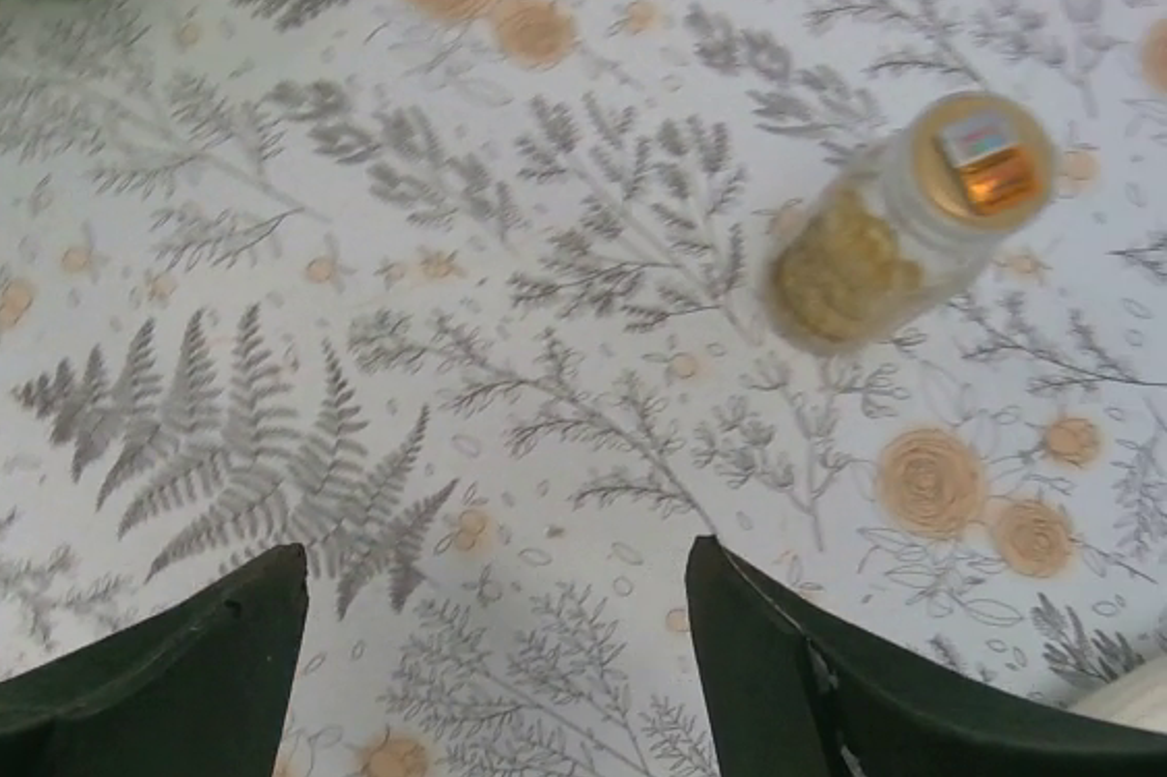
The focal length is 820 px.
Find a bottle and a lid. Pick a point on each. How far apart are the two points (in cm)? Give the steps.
Bottle: pixel (915, 216), depth ~ 20.8 cm
Lid: pixel (981, 154), depth ~ 20.2 cm
Gap in the image plane ~ 2.0 cm
Depth gap = 20.8 - 20.2 = 0.6 cm
Total distance = sqrt(gap in the image plane**2 + depth gap**2) = sqrt(2.0**2 + 0.6**2) = 2.1 cm
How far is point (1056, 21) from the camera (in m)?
0.315
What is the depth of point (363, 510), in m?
0.280
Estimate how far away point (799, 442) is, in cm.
28.8
